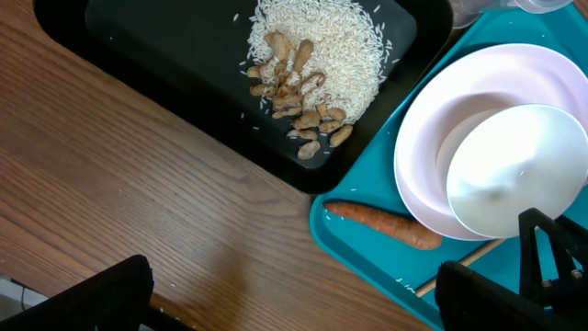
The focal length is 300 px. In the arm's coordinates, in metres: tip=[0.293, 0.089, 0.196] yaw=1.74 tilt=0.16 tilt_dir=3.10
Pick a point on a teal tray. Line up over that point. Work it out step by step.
Teal tray: at (397, 267)
Where the gripper would land: (288, 139)
Gap right in the picture ~ 0.124 m
Gap up in the picture ~ -0.148 m
Picture right, in the arm's axes = (cos(yaw), sin(yaw)) = (cos(1.74), sin(1.74)) = (-0.168, 0.986)
Picture up, in the arm's axes = (-sin(yaw), cos(yaw)) = (-0.986, -0.168)
Move = gap right * picture right + gap up * picture up = 0.124 * (-0.168, 0.986) + (-0.148) * (-0.986, -0.168) = (0.125, 0.147) m
Goal = tip + move = (0.293, 0.089) + (0.125, 0.147) = (0.418, 0.236) m
Distance to move = sqrt(0.125**2 + 0.147**2) = 0.193 m
Lined up before moving (within 0.02 m)? 0.193 >= 0.02, so no
